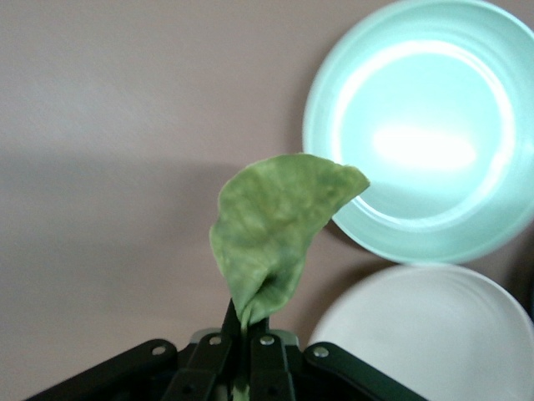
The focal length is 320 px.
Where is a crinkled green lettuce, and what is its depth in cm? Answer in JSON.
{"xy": [279, 200], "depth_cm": 14.6}
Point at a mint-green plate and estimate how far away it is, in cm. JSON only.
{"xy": [421, 98], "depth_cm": 25.7}
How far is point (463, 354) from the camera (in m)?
0.28
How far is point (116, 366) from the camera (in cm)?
10.4
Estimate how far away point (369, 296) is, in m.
0.27
